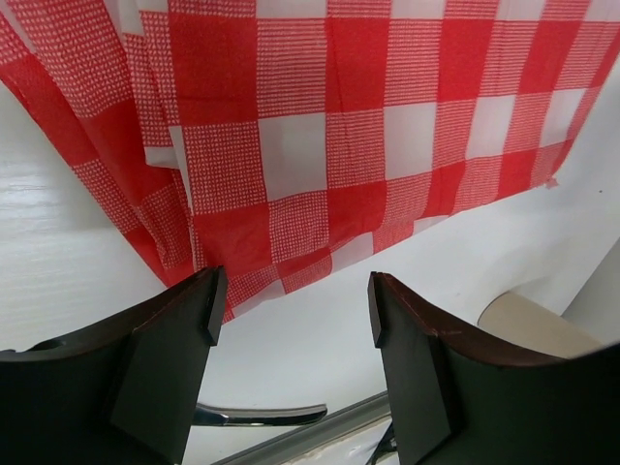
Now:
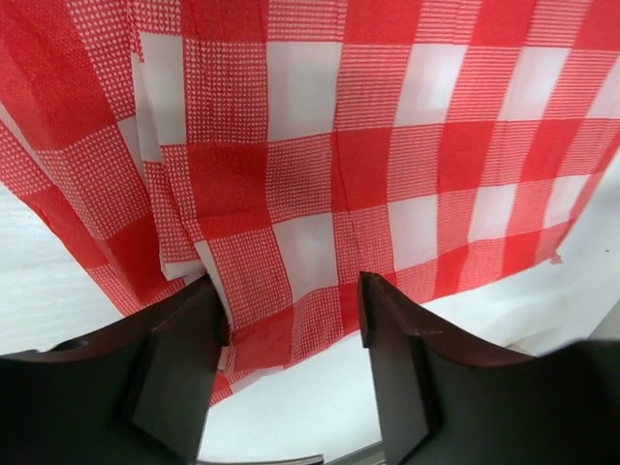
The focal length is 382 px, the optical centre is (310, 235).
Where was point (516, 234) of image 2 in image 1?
[513, 152]
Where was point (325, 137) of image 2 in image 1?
[319, 22]
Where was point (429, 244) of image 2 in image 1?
[423, 155]
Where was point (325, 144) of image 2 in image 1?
[318, 31]
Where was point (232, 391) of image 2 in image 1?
[230, 314]
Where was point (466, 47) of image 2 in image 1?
out of view
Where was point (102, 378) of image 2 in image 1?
on the gripper
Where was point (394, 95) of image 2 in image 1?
out of view
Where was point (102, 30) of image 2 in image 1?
out of view
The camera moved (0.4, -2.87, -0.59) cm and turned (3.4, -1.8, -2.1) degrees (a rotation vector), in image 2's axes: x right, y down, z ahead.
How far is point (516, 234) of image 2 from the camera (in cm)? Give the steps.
Same point in image 1: (513, 152)
Lens distortion: small
Without the rotation = (513, 152) rotated by (-3.4, 1.8, 2.1) degrees = (529, 182)
Disparity in y = 182 - 234 = -52 px
Pixels from centre = 182 - 235 = -53 px
Depth = (focal length × move down - pixels from centre × move ahead) / disparity = (382 × (-2.87) - (-53) × (-0.59)) / (-52) = (-1096.34 - 31.27) / (-52) = -1127.61 / (-52) = 21.7 cm
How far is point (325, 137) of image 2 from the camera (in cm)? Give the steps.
Same point in image 1: (319, 22)
Lens distortion: small
Without the rotation = (319, 22) rotated by (-3.4, 1.8, 2.1) degrees = (338, 51)
Disparity in y = 51 - 137 = -86 px
Pixels from centre = 51 - 235 = -184 px
Depth = (focal length × move down - pixels from centre × move ahead) / disparity = (382 × (-2.87) - (-184) × (-0.59)) / (-86) = (-1096.34 - 108.56) / (-86) = -1204.9 / (-86) = 14.0 cm
